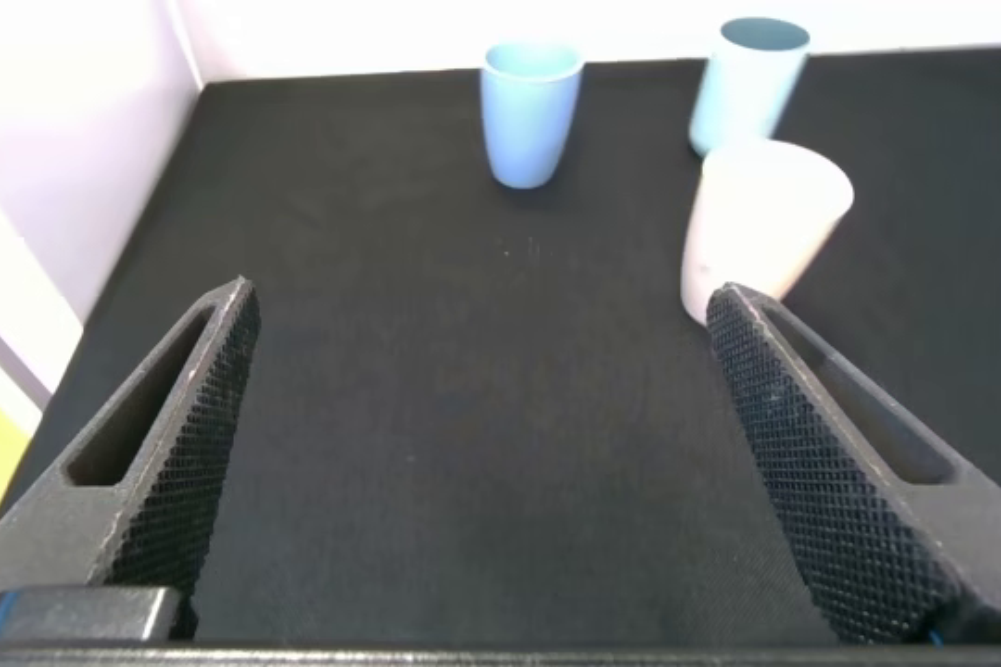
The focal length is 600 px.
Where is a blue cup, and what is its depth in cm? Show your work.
Location: (523, 84)
Edge pixels: (532, 43), (532, 188)
Size in pixels = 188 − 43 = 145 px
Real size ≈ 11.3 cm
Distance = focal length × real size ÷ size in pixels = 600 × 11.3 ÷ 145 = 46.8 cm
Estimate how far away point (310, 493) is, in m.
0.335
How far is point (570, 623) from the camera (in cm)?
28.1
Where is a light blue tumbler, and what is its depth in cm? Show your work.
Location: (759, 58)
Edge pixels: (705, 73), (784, 105)
Size in pixels = √((784 − 705)² + (105 − 73)²) = 85 px
Real size ≈ 6.5 cm
Distance = focal length × real size ÷ size in pixels = 600 × 6.5 ÷ 85 = 45.9 cm
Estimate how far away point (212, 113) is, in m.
0.646
